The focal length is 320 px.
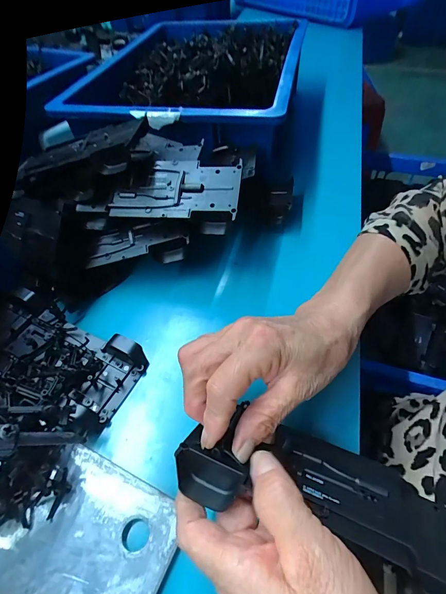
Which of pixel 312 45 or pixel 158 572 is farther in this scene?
pixel 312 45

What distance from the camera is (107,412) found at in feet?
0.899

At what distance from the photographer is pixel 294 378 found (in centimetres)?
19.6

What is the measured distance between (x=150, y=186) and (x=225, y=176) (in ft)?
0.258

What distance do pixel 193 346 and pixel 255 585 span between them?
0.129 meters

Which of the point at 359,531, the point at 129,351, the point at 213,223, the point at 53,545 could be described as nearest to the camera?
the point at 359,531

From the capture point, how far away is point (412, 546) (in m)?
0.161

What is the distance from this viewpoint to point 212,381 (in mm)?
186

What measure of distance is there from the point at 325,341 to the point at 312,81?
28.47 inches

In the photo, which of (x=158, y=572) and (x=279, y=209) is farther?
(x=279, y=209)

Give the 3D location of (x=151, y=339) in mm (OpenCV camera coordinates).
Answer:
(-71, 43, 320)

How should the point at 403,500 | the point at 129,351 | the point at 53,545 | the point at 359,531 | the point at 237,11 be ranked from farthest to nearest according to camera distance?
the point at 237,11 > the point at 129,351 > the point at 53,545 > the point at 403,500 > the point at 359,531

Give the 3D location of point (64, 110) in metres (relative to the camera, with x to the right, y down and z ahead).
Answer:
(-0.203, -0.239, 0.412)

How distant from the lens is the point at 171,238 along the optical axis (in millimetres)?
335

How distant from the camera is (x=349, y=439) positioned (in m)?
0.235

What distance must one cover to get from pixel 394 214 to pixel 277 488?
257 mm

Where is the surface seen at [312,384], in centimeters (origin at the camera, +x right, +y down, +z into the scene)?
(5.6, 5.5, 20.1)

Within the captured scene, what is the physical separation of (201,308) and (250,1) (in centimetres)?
145.8

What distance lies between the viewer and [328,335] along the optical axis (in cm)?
20.8

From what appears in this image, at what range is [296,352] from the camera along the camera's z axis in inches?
7.62

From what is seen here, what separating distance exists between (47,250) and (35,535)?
9.31 inches

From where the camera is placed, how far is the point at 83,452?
249 mm

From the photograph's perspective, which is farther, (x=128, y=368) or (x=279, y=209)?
(x=279, y=209)
